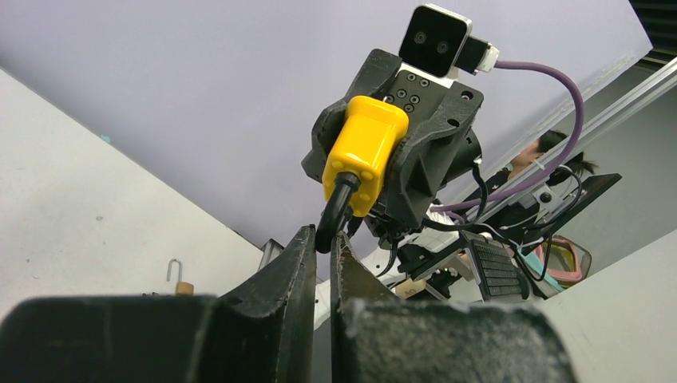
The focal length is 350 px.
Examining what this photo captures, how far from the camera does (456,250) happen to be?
54.6cm

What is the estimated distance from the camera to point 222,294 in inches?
27.31

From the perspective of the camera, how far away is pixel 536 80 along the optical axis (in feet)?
2.452

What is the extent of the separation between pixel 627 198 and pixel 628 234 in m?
0.320

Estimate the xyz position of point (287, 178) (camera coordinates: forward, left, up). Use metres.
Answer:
(0.827, 0.116, 0.042)

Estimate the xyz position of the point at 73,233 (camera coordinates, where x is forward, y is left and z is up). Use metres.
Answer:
(0.562, 0.433, -0.062)

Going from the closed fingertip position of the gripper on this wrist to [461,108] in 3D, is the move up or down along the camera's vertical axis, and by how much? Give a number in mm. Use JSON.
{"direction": "up", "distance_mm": 69}

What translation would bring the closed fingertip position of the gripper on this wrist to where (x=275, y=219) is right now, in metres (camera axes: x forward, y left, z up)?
(0.734, 0.152, -0.044)

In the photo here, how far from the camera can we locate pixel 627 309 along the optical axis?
6.461 feet

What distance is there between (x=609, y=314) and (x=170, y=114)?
8.236ft

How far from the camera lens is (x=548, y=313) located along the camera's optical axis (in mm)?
2286

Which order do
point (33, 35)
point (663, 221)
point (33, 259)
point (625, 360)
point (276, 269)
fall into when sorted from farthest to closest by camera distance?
point (663, 221) → point (625, 360) → point (33, 35) → point (33, 259) → point (276, 269)

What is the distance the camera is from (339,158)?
137 millimetres

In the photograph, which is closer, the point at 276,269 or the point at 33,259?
the point at 276,269

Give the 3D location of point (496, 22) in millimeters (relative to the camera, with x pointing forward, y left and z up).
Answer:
(685, -319, 346)

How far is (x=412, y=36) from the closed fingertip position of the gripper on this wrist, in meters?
0.179

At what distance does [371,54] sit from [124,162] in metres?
0.702

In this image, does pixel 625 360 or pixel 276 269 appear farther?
pixel 625 360

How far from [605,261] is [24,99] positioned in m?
2.975

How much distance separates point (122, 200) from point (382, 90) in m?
0.639

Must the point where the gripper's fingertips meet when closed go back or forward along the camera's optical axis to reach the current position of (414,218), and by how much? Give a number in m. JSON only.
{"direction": "forward", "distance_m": 0.046}

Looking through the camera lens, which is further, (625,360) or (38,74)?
(625,360)

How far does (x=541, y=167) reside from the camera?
2.332ft

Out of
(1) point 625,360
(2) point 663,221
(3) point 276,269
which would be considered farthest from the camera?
(2) point 663,221

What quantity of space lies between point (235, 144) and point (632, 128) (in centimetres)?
336.1

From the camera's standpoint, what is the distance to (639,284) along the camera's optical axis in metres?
2.016

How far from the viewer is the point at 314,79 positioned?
717 millimetres
